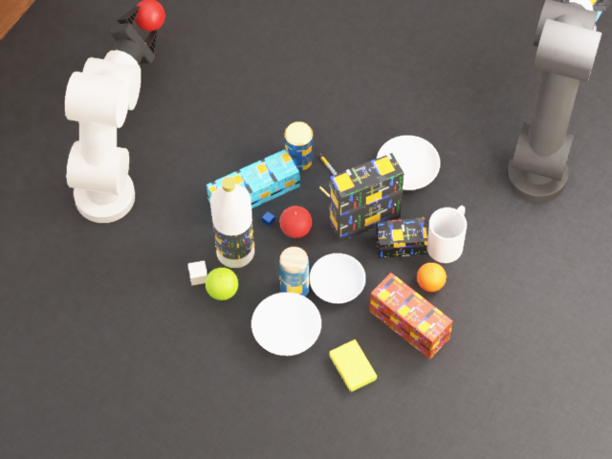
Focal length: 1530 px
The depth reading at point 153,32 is 12.4 ft.
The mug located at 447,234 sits 11.8 ft from the camera.
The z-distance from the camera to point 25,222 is 11.9 ft.
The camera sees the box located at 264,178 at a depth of 11.8 ft.
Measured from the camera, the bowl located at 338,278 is 11.6 ft away.
